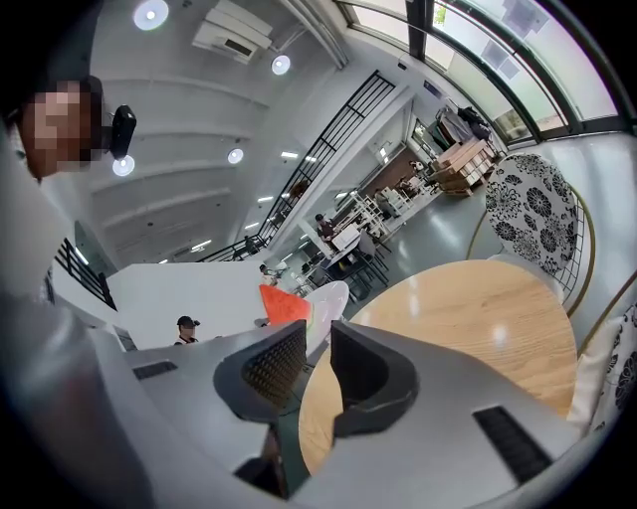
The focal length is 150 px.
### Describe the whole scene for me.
A wide-angle, tilted view shows a bright room with a round wooden table near the gripper's dark jaws and chairs with a black-and-white floral pattern beside it. Further back there are desks, stacked items, a black railing and a few people. One person at the upper left has a blurred-out face.

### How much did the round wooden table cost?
Can't tell from the photo.

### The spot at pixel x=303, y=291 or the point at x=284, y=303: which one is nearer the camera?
the point at x=284, y=303

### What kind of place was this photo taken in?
It is a large indoor space with a high ceiling, hanging lights and tall windows.

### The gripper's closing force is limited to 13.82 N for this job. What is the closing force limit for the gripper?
13.82 N

